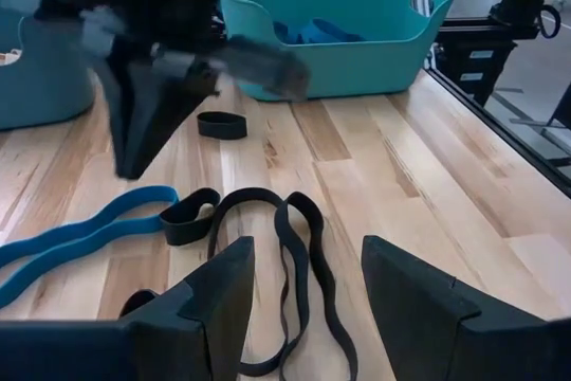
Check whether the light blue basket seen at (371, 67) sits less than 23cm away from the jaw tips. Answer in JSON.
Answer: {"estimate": false}
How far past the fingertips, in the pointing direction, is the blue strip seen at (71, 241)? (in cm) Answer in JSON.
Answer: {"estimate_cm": 12.7}
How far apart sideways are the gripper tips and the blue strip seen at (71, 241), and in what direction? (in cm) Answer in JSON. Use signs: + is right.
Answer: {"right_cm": -16.6}
